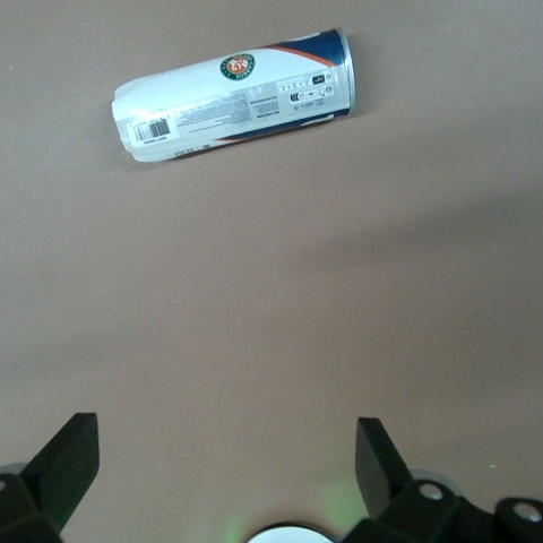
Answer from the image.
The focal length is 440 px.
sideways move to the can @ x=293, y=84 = Right 4.2 centimetres.
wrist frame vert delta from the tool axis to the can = Up 20.5 centimetres.
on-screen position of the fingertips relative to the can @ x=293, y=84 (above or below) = Below.
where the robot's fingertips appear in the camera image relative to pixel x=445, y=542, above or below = Above.
